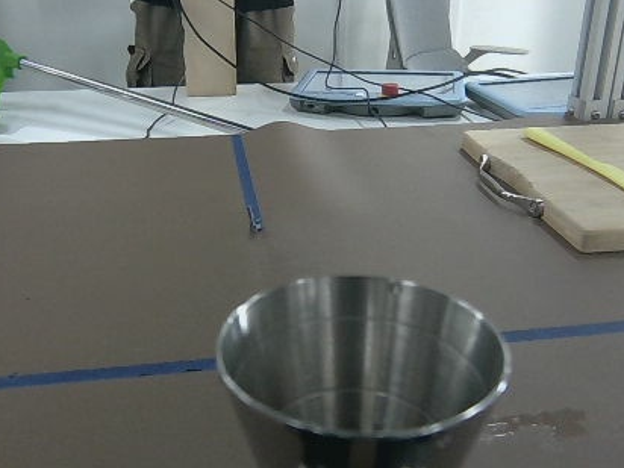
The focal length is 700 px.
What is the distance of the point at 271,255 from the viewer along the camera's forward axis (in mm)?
486

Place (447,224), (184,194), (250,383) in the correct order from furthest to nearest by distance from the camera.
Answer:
1. (184,194)
2. (447,224)
3. (250,383)

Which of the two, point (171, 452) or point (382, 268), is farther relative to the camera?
point (382, 268)

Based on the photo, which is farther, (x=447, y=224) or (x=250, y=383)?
(x=447, y=224)

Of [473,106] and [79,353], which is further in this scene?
[473,106]

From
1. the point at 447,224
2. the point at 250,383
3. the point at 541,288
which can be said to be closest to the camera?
the point at 250,383

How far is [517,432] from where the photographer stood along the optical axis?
0.325 meters

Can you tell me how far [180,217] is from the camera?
54.2 cm

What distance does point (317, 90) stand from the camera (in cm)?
121.3

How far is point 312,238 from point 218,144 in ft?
0.783

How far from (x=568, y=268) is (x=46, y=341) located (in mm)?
327

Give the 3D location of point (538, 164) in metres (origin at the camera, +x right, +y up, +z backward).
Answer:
(0.192, 0.059, -0.599)

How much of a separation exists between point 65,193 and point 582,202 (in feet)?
1.349

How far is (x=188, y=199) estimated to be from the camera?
0.577 metres

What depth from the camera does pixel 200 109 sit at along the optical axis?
120.8 centimetres

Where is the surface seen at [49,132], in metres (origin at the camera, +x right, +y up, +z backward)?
(-0.411, 0.159, -1.090)

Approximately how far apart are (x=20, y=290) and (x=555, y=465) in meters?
0.324

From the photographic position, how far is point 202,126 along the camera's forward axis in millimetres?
1137

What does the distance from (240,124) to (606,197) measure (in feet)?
2.307

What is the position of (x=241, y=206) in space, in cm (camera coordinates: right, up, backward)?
(-5.7, 2.2, -56.4)

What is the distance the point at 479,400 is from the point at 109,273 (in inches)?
13.38

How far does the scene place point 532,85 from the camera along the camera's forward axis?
125.8cm

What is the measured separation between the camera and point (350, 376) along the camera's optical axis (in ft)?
0.627
